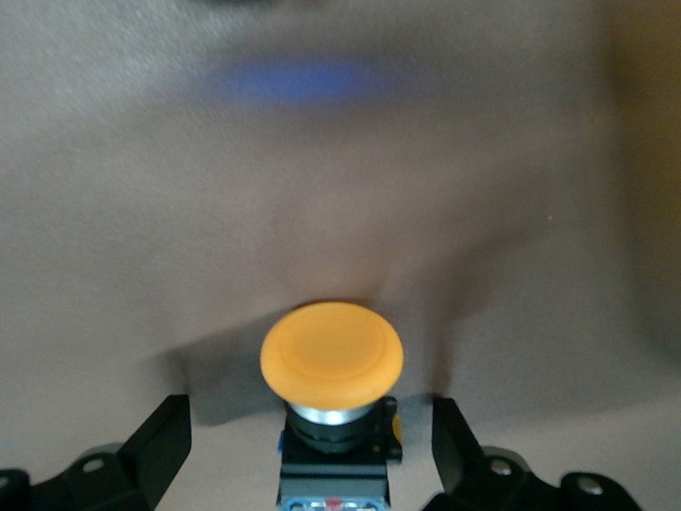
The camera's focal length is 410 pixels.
How far must I translate sideways so my jaws align with the yellow-orange cap located at column 332, row 357? I need it in inches. Answer in JSON. Count right as positive.
Answer:
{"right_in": 0.3}
How far into the scene is the yellow-orange cap located at column 332, row 357, counting from the camera? I need it in inches. Answer in JSON.
Answer:
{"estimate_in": 4.3}
image from the wrist: is it up or down to get on the yellow-orange cap located at column 332, row 357
Answer in JSON.
Answer:
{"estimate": "up"}
